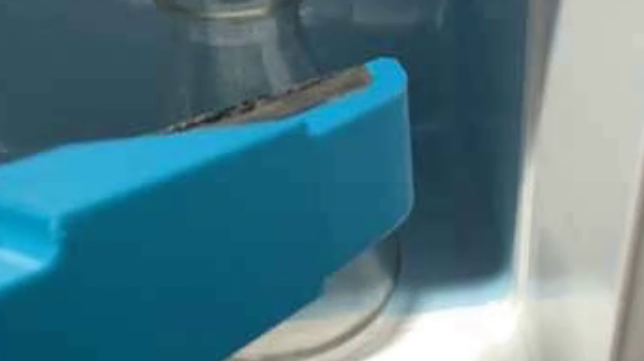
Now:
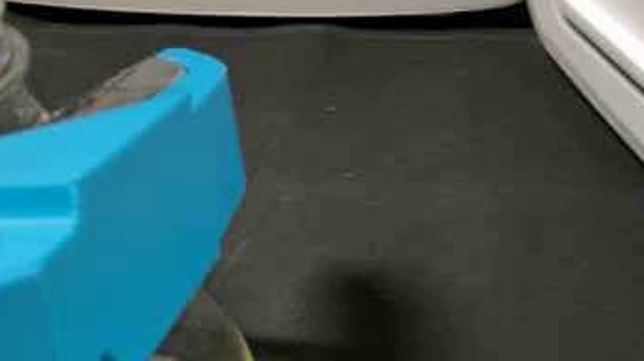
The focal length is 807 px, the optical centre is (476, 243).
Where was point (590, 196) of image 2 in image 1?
out of view
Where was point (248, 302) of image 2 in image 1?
out of view
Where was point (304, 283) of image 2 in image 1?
out of view
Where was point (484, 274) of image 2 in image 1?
out of view
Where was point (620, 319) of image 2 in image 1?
out of view
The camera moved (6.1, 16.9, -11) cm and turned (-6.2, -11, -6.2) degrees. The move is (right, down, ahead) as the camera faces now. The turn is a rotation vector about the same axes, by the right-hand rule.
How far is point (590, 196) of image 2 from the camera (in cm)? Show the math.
Match in image 1: out of view, so can't triangulate
Depth: about 27.2 cm
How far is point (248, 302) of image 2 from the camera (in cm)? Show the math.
Match in image 1: out of view, so can't triangulate
Depth: about 24.1 cm
